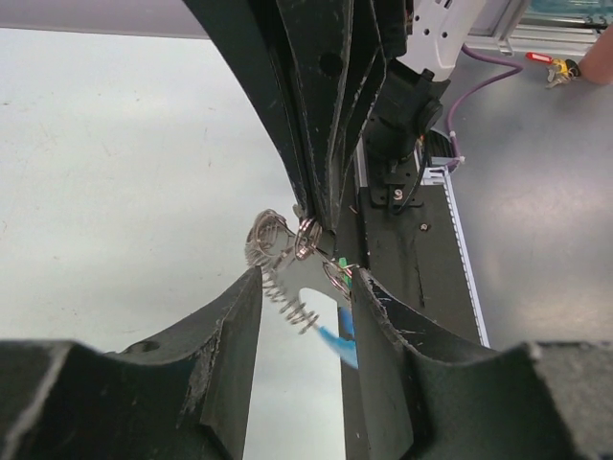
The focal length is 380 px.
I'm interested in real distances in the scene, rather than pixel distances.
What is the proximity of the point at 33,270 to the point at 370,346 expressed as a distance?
448 millimetres

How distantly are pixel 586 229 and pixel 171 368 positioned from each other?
593 mm

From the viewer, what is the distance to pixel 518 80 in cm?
64.1

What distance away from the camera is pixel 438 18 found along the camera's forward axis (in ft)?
1.192

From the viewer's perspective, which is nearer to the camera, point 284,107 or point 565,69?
point 284,107

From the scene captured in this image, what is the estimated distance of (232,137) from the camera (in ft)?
1.734

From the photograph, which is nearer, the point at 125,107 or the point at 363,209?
the point at 363,209

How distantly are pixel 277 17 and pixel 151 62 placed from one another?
572 mm

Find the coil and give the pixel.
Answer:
(285, 297)

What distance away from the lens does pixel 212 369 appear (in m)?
0.075

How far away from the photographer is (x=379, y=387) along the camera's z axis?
0.092 metres

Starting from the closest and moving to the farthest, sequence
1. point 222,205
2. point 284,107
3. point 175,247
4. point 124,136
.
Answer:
point 284,107
point 175,247
point 222,205
point 124,136

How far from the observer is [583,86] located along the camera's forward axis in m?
0.649

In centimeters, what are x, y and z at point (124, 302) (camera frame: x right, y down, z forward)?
(-20.0, 7.5, 40.3)

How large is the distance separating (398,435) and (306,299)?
13.72 inches

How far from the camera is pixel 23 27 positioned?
651 millimetres

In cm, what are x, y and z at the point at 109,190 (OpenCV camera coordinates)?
(-25.4, -5.4, 47.2)

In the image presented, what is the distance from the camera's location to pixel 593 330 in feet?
1.405
